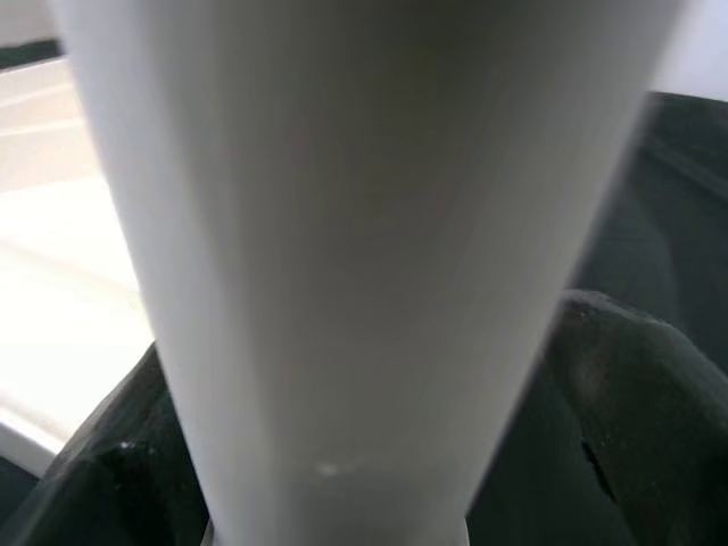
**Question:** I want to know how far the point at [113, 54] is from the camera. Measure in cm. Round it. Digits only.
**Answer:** 7

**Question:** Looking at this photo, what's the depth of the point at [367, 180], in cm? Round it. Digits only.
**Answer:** 5

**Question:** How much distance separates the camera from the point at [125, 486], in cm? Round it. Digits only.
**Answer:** 6

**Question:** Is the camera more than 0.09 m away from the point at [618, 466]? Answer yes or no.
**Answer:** No.

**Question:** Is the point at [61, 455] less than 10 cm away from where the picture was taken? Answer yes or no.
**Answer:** Yes.

